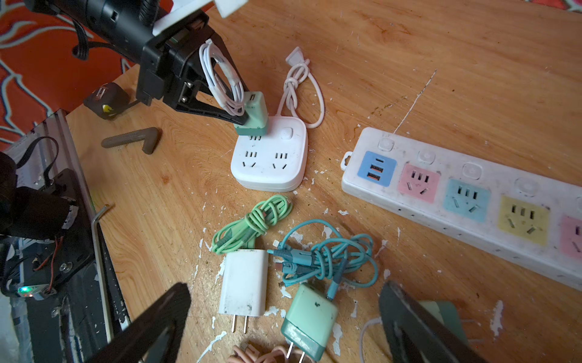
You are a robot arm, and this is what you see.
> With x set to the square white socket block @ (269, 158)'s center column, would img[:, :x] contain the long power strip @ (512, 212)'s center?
no
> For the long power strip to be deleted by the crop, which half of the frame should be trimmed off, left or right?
right
